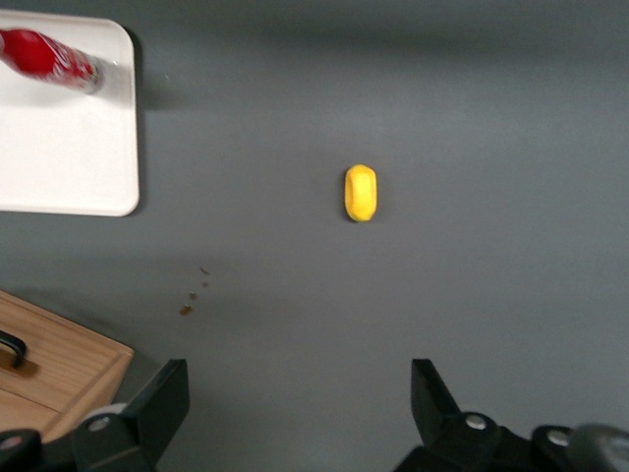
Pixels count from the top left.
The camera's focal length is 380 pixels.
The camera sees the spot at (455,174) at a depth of 0.580 metres.
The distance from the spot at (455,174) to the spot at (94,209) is 0.547 metres.
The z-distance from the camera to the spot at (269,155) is 0.559 metres.
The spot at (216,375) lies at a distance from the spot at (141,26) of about 0.538 metres.
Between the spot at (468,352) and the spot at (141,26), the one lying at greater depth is the spot at (468,352).
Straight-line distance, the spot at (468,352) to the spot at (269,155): 0.465 metres.
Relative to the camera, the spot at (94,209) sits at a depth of 0.561 metres.
